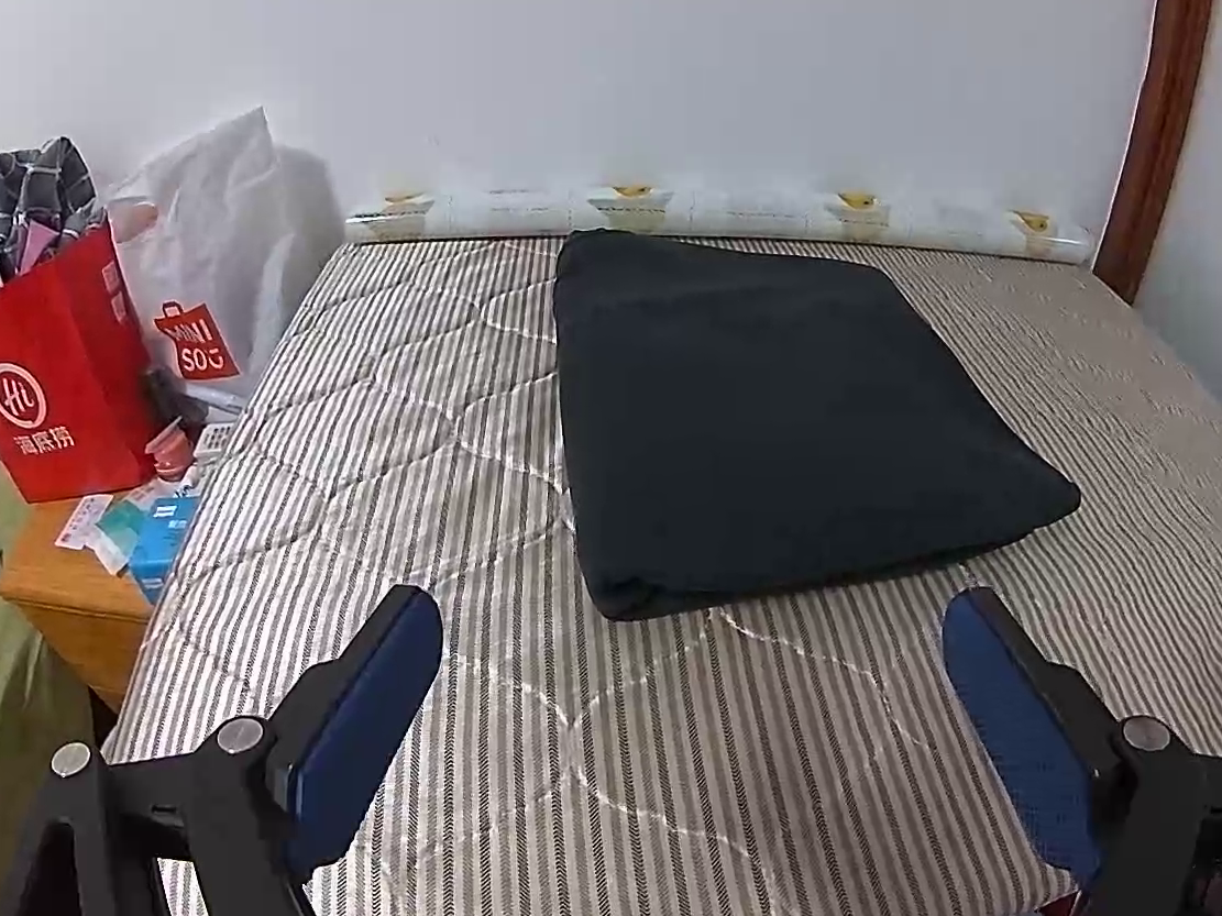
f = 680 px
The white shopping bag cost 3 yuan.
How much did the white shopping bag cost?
3 yuan

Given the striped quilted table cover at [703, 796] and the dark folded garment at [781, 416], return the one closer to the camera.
The striped quilted table cover.

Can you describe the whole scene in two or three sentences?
A dark piece of folded fabric lies on a striped, quilted surface, with the two blue-padded fingers of a gripper in the foreground. To the left, a red bag and a white bag stand near some small items on a wooden stand. A long roll in clear wrapping lies along the pale wall at the back.

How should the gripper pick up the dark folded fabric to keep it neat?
Pinch all layers gently at an edge

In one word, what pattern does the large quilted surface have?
Stripes

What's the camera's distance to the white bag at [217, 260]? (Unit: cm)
52.6cm.

